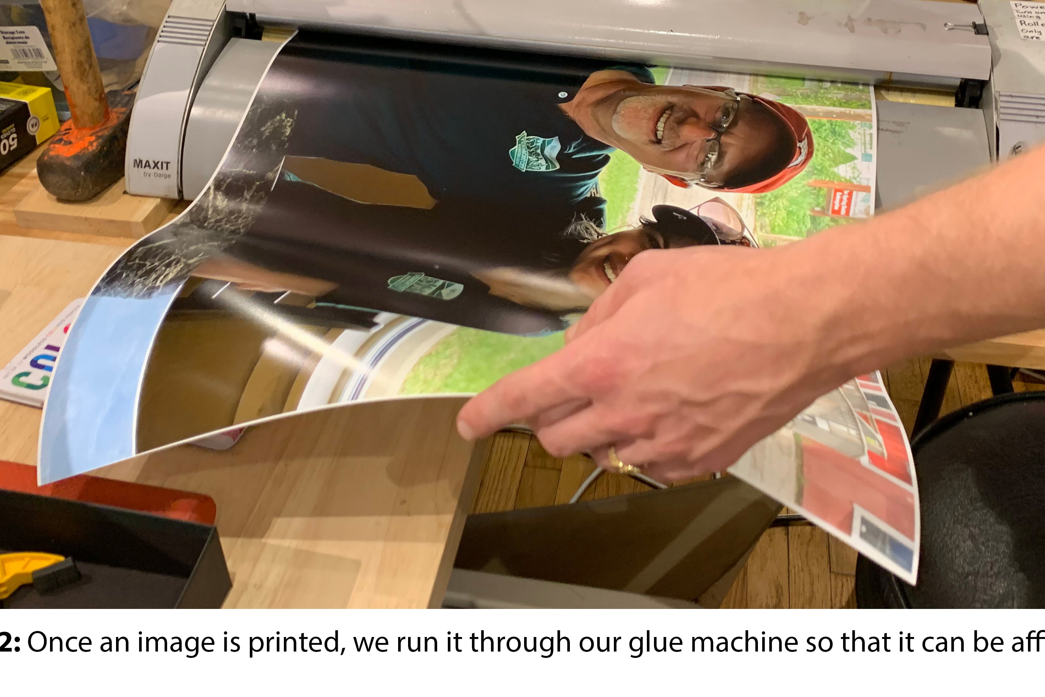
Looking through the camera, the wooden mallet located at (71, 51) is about 73cm away.
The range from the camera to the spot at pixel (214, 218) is 65cm.
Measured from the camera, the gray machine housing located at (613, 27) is 74cm away.
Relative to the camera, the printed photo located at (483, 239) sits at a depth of 64cm.
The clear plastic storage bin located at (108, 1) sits 85cm from the camera.
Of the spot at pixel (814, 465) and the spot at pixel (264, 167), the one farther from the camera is the spot at pixel (264, 167).
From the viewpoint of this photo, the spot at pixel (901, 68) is 73cm away.
